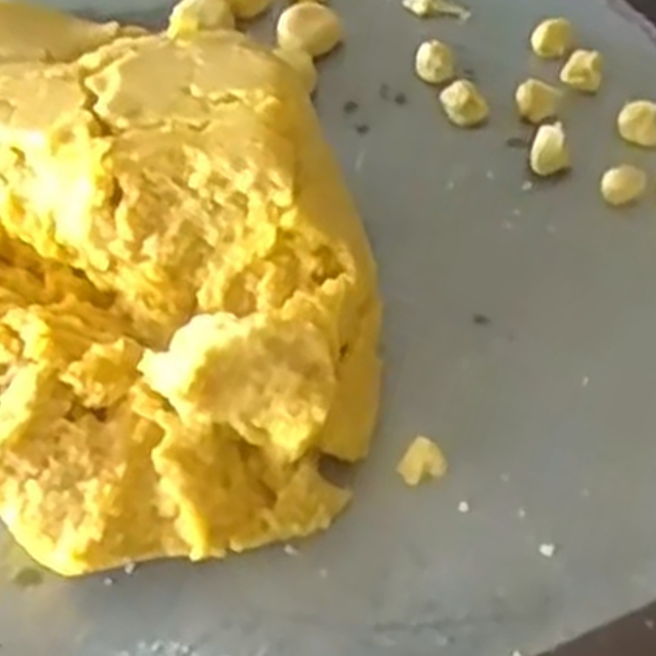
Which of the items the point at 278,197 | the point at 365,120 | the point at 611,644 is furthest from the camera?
the point at 365,120

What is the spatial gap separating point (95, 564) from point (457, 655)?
0.149 metres

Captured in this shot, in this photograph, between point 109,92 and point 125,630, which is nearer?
point 125,630

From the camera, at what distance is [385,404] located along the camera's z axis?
0.554 meters

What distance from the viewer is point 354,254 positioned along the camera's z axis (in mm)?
548

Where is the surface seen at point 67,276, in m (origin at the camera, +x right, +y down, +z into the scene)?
(-0.122, -0.024, 0.563)

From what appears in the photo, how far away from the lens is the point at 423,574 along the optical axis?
50.2 cm

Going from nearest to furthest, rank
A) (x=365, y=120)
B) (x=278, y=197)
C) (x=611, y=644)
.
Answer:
1. (x=611, y=644)
2. (x=278, y=197)
3. (x=365, y=120)

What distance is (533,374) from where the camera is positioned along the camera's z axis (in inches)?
22.51

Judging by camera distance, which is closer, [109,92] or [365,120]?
[109,92]

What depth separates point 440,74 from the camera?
2.332 feet

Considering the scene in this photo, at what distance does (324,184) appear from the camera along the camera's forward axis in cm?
54.8

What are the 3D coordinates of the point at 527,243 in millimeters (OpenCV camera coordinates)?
(104, -44, 630)

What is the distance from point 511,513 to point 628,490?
2.09 inches

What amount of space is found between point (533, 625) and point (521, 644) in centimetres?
1.1

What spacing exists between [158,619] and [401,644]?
100 mm

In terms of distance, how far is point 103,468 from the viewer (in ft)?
1.612

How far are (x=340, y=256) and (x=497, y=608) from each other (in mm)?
169

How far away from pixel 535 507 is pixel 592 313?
122 millimetres

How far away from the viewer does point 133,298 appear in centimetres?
54.7

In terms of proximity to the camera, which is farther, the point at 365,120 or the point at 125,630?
the point at 365,120

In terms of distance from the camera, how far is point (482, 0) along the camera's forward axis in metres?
0.762

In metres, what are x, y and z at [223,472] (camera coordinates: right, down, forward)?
(-0.044, 0.061, 0.501)
